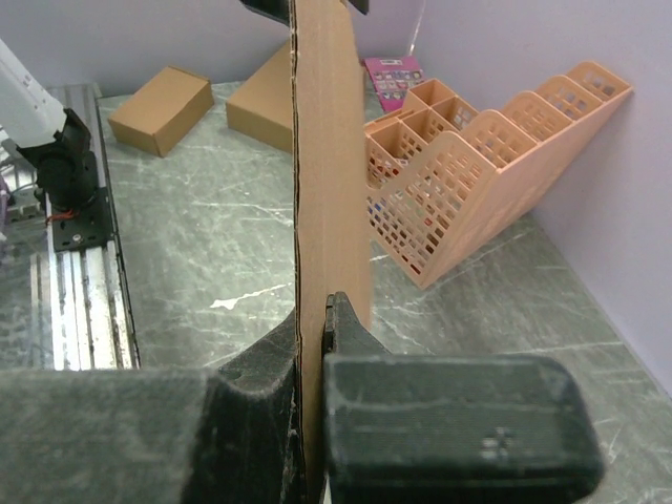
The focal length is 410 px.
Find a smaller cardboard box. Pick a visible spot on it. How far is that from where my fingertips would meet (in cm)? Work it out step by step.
Where the fingertips would meet: at (335, 295), depth ≈ 14.9 cm
Smaller cardboard box: at (162, 112), depth ≈ 73.1 cm
Forward = object depth - fingertip depth = 73.1 - 14.9 = 58.2 cm
Right of the fingertips ≈ -32.1 cm
Down from the fingertips ≈ -25.9 cm
Straight-line distance = sqrt(forward^2 + right^2 + down^2) = sqrt(58.2^2 + (-32.1)^2 + (-25.9)^2) = 71.3 cm
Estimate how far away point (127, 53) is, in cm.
79.2
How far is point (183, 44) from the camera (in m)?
0.817
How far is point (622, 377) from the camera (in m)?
0.636
